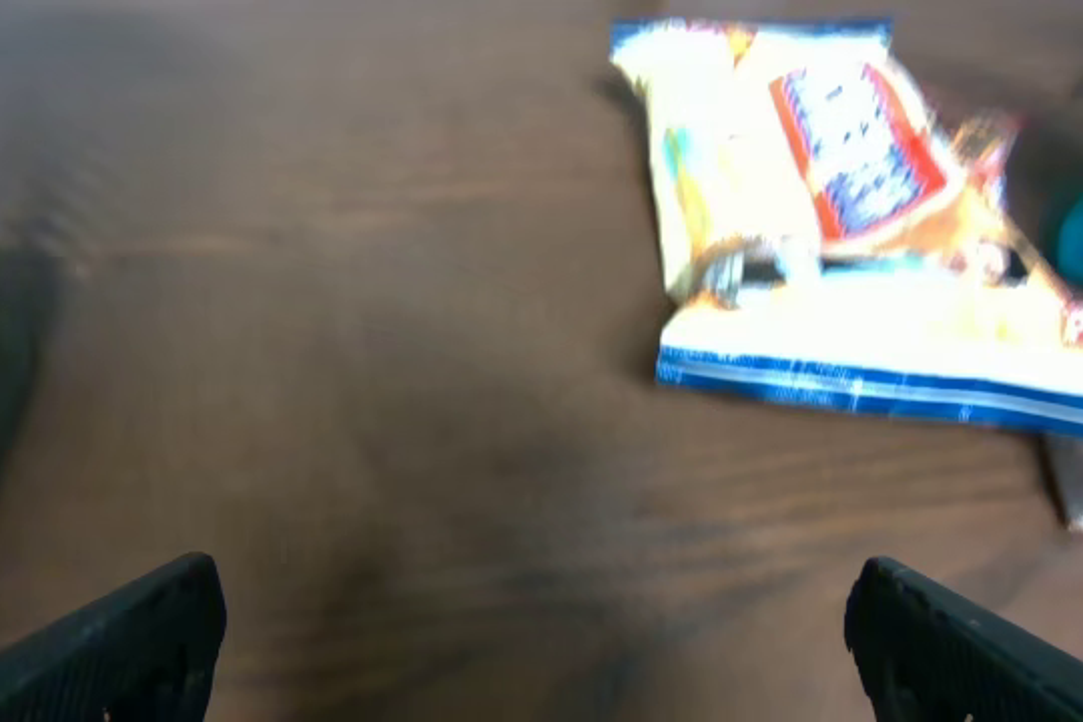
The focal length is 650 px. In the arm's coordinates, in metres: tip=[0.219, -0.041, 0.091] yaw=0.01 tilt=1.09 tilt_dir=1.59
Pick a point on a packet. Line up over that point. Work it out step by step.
Packet: pixel (867, 291)
Going straight down, the gripper lands at: (530, 706)
Gap right in the image ≈ 0.100 m
Gap up in the image ≈ 0.101 m
Image right, in the arm's axes = (cos(yaw), sin(yaw)) = (cos(0.01), sin(0.01)) = (1.000, 0.010)
Image up, in the arm's axes = (-sin(yaw), cos(yaw)) = (-0.010, 1.000)
Move = gap right × image right + gap up × image up = 0.100 × (1.000, 0.010) + 0.101 × (-0.010, 1.000) = (0.099, 0.102) m
Target = tip + move = (0.219, -0.041) + (0.099, 0.102) = (0.318, 0.061) m
Length of the move = √(0.099² + 0.102²) = 0.142 m
Lined up before the move (within 0.02 m)? 0.142 ≥ 0.02, so no
